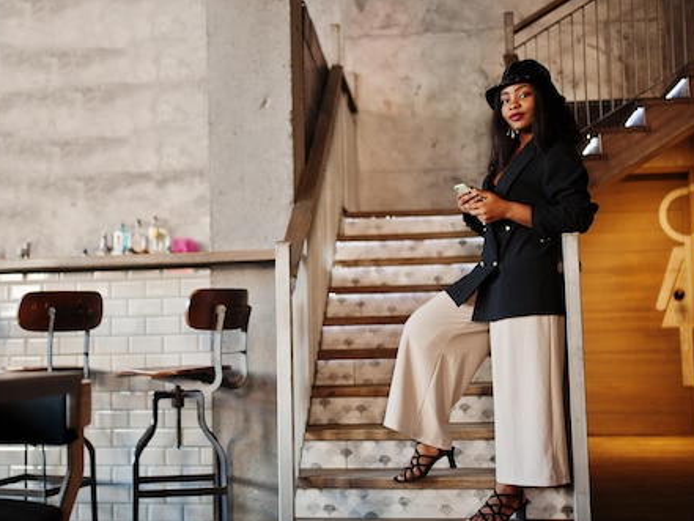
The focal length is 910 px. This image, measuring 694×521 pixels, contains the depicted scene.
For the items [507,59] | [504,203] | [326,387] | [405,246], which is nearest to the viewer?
[504,203]

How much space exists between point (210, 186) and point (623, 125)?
351 centimetres

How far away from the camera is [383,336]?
16.0 ft

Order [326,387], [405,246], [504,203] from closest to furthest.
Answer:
[504,203] < [326,387] < [405,246]

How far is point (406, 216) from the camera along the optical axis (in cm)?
626

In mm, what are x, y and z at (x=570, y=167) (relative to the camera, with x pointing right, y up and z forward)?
(816, 339, 3370)

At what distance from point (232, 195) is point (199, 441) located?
1282mm

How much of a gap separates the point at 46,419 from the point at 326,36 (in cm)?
688

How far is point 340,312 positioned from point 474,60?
3.85m

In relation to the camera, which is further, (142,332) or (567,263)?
(142,332)

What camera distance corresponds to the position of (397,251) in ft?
18.9

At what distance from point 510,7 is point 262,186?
4410 millimetres

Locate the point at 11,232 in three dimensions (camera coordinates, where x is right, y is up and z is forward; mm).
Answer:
(-2006, 170, 5334)

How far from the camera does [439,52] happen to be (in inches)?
323

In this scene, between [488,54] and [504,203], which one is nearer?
[504,203]

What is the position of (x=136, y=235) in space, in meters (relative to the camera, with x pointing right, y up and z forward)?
(-1.22, 0.15, 5.18)

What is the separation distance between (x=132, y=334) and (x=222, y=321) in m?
1.04

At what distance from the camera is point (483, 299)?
11.3 ft

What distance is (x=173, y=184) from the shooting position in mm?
5266

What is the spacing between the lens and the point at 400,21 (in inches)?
325

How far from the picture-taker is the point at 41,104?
5.43 meters

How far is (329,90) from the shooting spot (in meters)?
5.90

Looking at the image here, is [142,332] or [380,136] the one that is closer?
[142,332]
